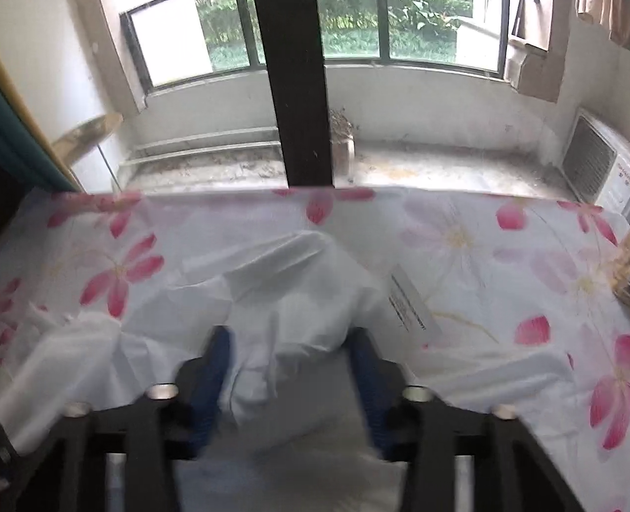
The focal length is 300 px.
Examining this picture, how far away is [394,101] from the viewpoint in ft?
4.94

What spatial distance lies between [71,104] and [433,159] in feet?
6.69

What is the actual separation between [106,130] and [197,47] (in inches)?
39.64

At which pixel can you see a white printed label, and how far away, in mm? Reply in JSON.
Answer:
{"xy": [411, 307], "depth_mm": 225}

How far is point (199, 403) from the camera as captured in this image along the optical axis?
0.07 metres

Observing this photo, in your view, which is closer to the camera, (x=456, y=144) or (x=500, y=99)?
(x=500, y=99)

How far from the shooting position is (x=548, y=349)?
17.5cm

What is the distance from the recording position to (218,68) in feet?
4.95

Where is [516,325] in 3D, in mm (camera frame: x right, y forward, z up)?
(159, 199, -53)

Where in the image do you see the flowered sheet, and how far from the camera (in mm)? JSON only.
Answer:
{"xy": [516, 277], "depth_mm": 227}

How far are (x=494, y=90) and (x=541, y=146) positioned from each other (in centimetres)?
54.9

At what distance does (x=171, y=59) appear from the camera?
143.0 centimetres

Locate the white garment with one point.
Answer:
(273,287)

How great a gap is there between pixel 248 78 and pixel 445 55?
3.754ft

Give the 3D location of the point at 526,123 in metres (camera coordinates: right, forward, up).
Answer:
(1.335, 1.444, 0.819)

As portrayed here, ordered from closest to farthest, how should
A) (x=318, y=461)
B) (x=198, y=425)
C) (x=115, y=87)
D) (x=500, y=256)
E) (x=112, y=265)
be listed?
1. (x=198, y=425)
2. (x=318, y=461)
3. (x=500, y=256)
4. (x=112, y=265)
5. (x=115, y=87)

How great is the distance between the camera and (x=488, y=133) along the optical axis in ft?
5.12

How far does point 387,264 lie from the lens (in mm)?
254

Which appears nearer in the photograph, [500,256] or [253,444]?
[253,444]

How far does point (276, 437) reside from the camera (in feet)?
0.55
